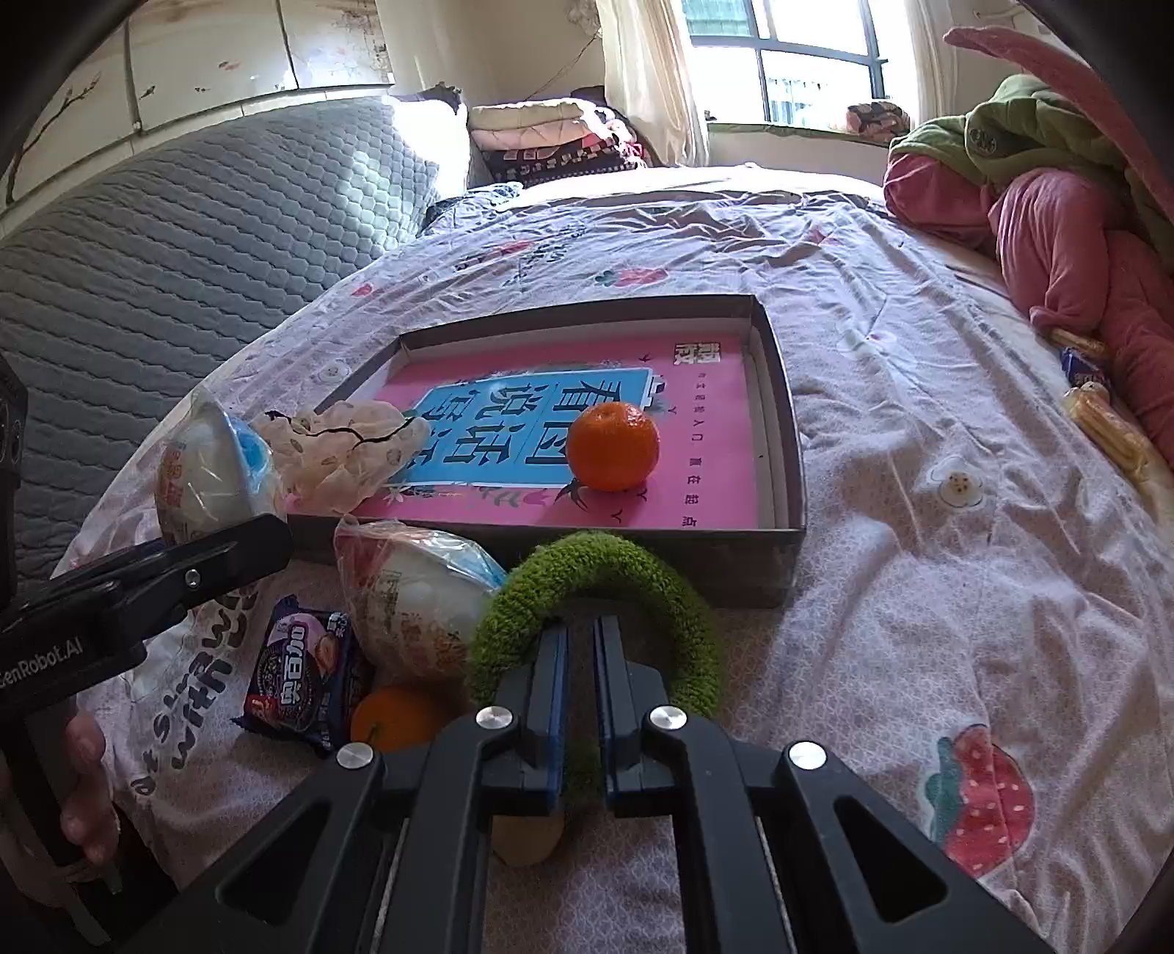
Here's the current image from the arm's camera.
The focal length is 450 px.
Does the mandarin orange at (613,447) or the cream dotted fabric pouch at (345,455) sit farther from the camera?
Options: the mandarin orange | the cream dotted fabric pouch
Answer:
the cream dotted fabric pouch
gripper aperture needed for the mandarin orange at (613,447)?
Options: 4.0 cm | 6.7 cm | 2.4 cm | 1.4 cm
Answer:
4.0 cm
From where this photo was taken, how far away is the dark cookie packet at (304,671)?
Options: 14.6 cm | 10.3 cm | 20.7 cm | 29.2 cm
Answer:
14.6 cm
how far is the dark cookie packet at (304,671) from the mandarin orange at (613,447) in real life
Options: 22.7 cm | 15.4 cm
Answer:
15.4 cm
